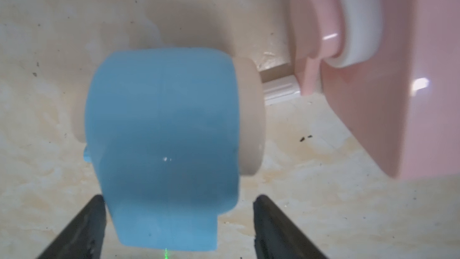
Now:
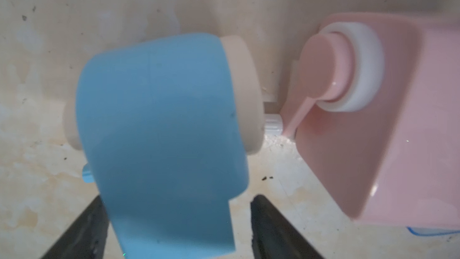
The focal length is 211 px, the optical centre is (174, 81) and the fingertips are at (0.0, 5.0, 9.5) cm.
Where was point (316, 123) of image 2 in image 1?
[336, 72]
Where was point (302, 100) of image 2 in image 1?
[305, 61]
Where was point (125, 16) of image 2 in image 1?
[106, 39]
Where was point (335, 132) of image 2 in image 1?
[355, 83]
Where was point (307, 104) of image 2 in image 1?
[312, 64]
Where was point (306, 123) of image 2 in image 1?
[328, 74]
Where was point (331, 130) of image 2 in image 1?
[353, 80]
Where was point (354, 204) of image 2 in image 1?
[390, 164]
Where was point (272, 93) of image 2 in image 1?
[279, 55]
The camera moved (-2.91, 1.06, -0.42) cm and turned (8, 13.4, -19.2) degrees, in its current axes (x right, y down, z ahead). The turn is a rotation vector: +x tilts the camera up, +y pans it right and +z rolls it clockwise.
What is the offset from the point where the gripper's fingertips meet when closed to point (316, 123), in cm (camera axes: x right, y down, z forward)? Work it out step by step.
Match in image 1: (336, 72)
Lens distortion: small
Corrected for the turn = (336, 72) rotated by (-8, -13.4, 19.2) degrees = (262, 141)
Parallax in x = 262 - 316 = -54 px
Pixels from centre = 262 - 174 = 88 px
Depth = (focal length × move right - pixels from centre × move ahead) / parallax = (211 × (-2.91) - 88 × (-0.42)) / (-54) = (-614.01 - (-36.96)) / (-54) = -577.05 / (-54) = 10.7 cm
Right of the camera ≈ 7.2 cm
Down from the camera ≈ 1.9 cm
Offset = (right, down, depth) - fingertips = (7.2, 1.9, 10.7) - (0.0, 5.0, 9.5) = (7.2, -3.1, 1.2) cm
Between the fingers? no
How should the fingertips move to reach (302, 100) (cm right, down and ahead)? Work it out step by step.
Match in image 1: (305, 61)
Lens distortion: small
Corrected for the turn = (305, 61) rotated by (-8, -13.4, 19.2) degrees = (241, 123)
Parallax in x = 241 - 302 = -61 px
Pixels from centre = 241 - 174 = 67 px
Depth = (focal length × move right - pixels from centre × move ahead) / parallax = (211 × (-2.91) - 67 × (-0.42)) / (-61) = (-614.01 - (-28.14)) / (-61) = -585.87 / (-61) = 9.6 cm
Right of the camera = (x - centre x) × depth / focal length = (302 - 174) × 9.6 / 211 = 5.8 cm
Down from the camera = (y - centre y) × depth / focal length = (100 - 81) × 9.6 / 211 = 0.9 cm
Offset = (right, down, depth) - fingertips = (5.8, 0.9, 9.6) - (0.0, 5.0, 9.5) = (5.8, -4.1, 0.1) cm
Between the fingers? no
